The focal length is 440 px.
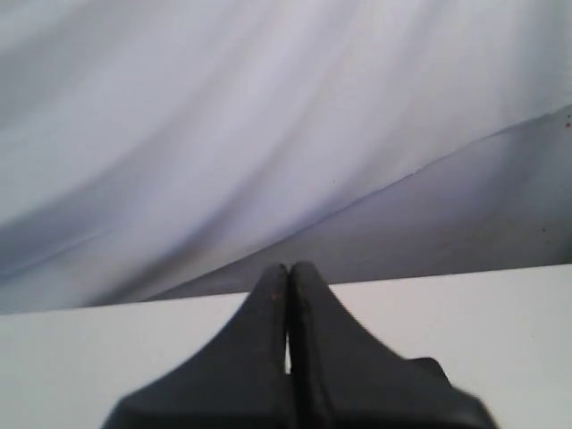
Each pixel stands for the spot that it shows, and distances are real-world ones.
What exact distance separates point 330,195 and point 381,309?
1.065ft

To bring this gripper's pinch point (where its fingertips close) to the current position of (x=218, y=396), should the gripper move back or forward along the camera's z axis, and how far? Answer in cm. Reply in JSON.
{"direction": "back", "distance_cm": 6.3}

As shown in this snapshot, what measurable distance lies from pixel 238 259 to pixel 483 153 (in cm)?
58.1

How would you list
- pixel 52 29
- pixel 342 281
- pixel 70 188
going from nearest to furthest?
pixel 52 29 → pixel 70 188 → pixel 342 281

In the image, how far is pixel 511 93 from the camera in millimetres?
902

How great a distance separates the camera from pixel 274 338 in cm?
7.8

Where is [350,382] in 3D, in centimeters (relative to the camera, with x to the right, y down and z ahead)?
(0.9, 2.6, 6.2)

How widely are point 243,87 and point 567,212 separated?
2.650ft

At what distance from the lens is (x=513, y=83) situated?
2.932ft

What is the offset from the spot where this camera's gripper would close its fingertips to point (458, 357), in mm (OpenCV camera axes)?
(227, 182, 462)

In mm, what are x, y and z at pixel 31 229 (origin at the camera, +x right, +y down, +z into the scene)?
(-500, 68, 879)

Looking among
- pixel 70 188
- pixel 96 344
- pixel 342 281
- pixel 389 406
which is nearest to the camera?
pixel 389 406

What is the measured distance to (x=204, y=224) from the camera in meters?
0.927

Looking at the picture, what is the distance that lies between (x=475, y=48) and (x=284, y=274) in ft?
2.903

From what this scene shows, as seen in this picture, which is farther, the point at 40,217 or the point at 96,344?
the point at 40,217

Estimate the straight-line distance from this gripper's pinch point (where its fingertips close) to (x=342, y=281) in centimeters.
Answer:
96.4

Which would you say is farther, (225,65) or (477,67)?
(477,67)

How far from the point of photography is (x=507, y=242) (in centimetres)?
105.6

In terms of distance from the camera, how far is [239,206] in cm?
92.2

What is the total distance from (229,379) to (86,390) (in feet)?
1.980

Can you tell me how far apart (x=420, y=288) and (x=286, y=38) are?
0.492 metres

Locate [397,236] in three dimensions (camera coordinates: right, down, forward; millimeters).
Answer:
(260, 96, 1015)

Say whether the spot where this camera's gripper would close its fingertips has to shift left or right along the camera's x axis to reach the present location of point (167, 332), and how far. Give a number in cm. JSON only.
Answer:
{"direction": "left", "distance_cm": 17.4}

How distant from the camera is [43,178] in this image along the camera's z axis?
2.761 feet

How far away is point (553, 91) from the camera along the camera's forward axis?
0.912 m

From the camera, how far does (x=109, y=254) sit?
0.929 meters

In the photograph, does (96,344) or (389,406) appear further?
(96,344)
